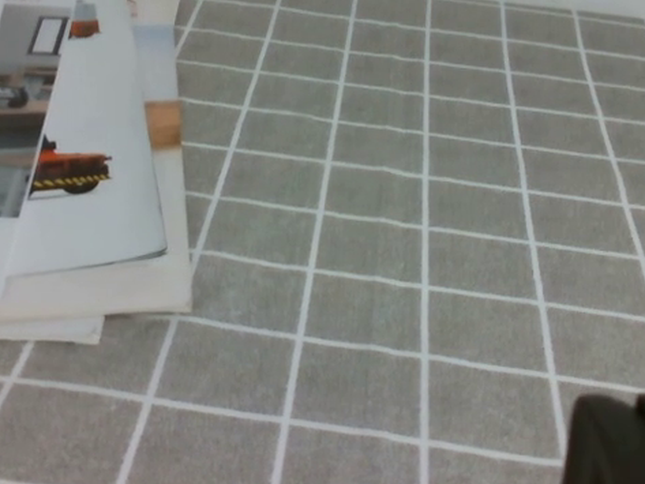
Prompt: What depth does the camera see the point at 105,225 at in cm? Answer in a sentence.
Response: The depth of the point at 105,225 is 34.1 centimetres.

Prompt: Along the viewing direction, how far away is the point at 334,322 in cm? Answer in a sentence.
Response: The camera's distance to the point at 334,322 comes out to 32.9 centimetres.

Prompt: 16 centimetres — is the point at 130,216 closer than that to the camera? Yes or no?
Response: no

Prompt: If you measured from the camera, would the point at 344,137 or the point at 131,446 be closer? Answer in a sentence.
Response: Of the point at 344,137 and the point at 131,446, the one in front from the camera's view is the point at 131,446.

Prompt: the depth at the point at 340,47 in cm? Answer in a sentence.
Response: The z-distance from the camera to the point at 340,47 is 49.5 centimetres.

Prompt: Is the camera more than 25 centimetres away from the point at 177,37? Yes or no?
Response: yes

